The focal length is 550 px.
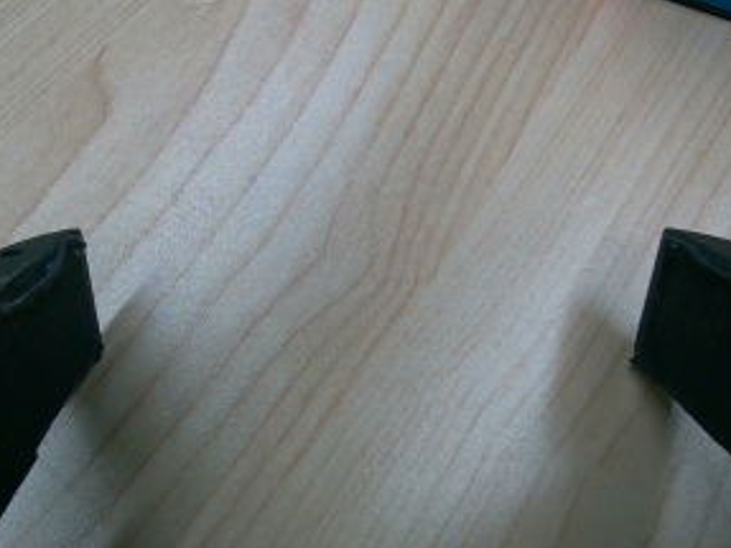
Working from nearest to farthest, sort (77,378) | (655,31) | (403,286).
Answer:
(77,378) → (403,286) → (655,31)

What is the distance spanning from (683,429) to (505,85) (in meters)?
0.073

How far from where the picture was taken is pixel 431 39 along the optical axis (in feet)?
0.400

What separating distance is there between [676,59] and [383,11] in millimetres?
65

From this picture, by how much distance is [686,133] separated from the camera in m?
0.117

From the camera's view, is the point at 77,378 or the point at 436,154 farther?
the point at 436,154

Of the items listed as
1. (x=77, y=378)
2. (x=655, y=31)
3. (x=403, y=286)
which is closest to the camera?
(x=77, y=378)

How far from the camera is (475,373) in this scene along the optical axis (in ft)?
0.312

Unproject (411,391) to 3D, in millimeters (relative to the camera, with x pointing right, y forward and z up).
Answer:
(7, 93, -20)

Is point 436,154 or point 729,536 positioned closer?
point 729,536

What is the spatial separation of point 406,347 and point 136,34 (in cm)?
8.9

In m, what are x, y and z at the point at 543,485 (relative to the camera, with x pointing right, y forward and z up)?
(0.028, 0.089, -0.033)

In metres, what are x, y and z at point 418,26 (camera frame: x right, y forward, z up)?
(0.012, 0.123, 0.055)

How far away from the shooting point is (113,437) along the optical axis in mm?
87

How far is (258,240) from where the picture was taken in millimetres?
101

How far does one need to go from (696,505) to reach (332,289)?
0.220 ft

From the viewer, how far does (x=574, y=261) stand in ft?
0.342

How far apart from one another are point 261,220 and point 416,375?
0.040 meters

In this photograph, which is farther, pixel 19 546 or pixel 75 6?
pixel 75 6

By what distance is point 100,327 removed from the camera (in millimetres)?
94

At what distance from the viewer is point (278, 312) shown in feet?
0.317

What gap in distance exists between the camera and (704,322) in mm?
76

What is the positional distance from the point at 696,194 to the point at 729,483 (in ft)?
0.173
